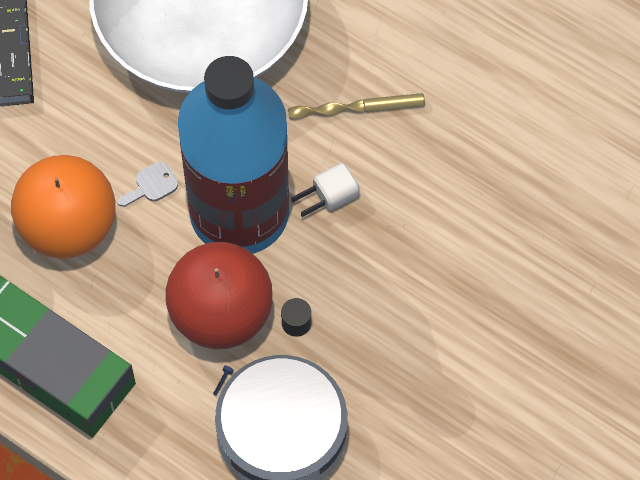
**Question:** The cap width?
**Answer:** 0.02 meters

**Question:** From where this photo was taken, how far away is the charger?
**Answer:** 1.45 meters

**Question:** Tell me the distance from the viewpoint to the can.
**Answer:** 1.36 meters

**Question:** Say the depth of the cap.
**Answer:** 1.41 meters

